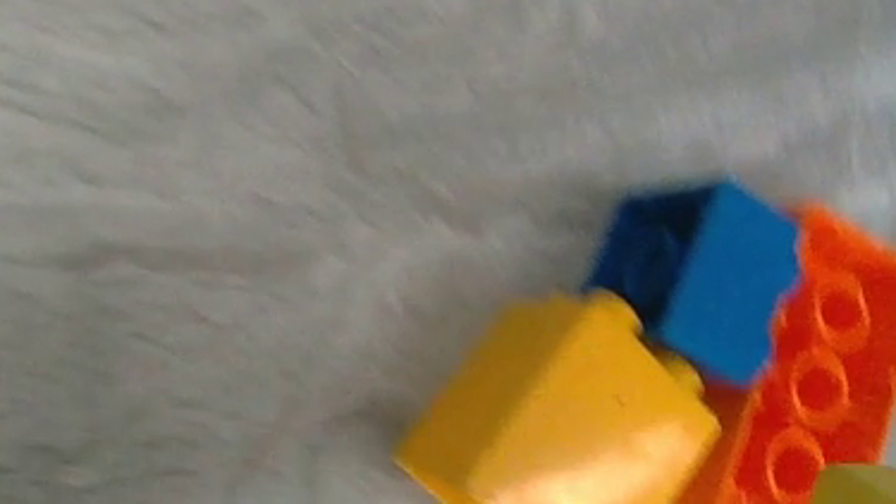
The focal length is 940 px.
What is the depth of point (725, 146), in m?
0.203
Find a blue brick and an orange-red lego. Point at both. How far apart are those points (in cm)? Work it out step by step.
Blue brick: pixel (698, 259), depth ≈ 16.2 cm
Orange-red lego: pixel (820, 409), depth ≈ 17.6 cm
Offset across the image ≈ 4.2 cm
Depth offset = 17.6 - 16.2 = 1.4 cm
Straight-line distance = √(offset across the image² + depth offset²) = √(4.2² + 1.4²) = 4.4 cm
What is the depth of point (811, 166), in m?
0.208
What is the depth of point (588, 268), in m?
0.190
